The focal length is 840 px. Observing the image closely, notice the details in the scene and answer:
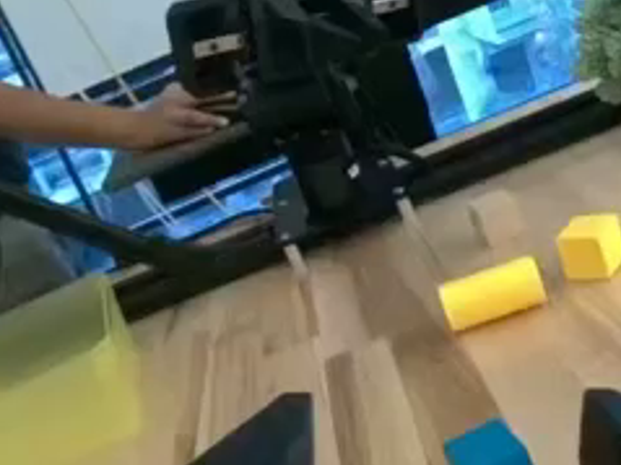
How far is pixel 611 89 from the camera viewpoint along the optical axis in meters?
0.666

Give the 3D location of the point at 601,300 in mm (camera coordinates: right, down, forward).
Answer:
(172, 40, 484)

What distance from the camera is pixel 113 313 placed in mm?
643

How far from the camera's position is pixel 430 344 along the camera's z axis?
20.41 inches

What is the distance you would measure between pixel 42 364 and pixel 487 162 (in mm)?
421

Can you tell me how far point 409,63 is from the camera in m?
1.130

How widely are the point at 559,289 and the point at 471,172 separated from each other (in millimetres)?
260

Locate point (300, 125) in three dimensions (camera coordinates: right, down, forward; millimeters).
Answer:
(-7, -89, 724)

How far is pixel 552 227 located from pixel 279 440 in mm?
547

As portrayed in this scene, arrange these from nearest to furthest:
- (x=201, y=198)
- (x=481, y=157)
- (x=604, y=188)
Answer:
1. (x=604, y=188)
2. (x=481, y=157)
3. (x=201, y=198)

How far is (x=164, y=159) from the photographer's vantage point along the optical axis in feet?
3.671

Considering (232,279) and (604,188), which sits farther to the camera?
(232,279)

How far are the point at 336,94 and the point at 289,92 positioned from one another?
0.140 feet

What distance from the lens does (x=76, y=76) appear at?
3.246m

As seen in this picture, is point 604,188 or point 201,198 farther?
point 201,198

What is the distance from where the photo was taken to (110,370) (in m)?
0.556

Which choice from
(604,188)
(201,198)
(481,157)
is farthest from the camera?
(201,198)

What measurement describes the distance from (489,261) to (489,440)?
9.96 inches

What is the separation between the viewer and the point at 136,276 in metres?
0.819

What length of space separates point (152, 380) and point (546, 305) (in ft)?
0.997

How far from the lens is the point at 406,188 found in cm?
76.4

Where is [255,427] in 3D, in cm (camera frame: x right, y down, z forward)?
(-0.6, 2.2, 9.4)
